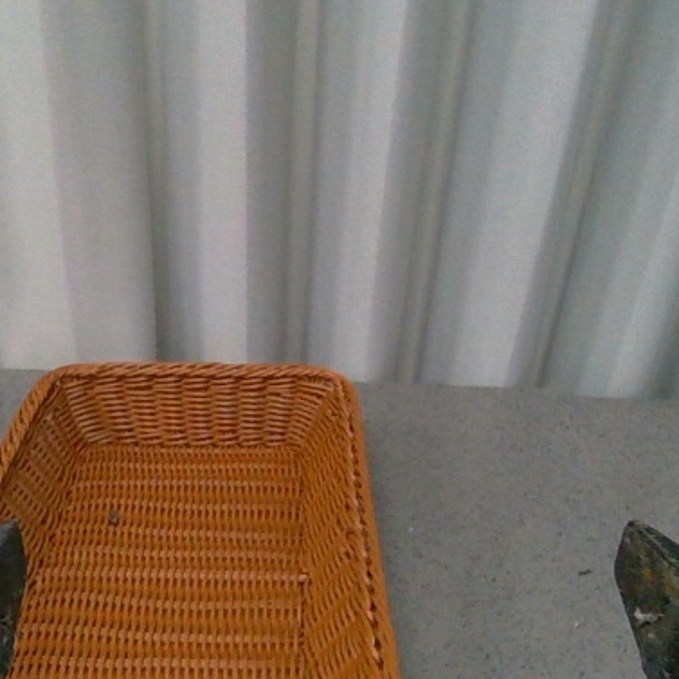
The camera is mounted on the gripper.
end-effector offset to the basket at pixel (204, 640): 3.3 centimeters left, 26.6 centimeters down, 20.4 centimeters forward.
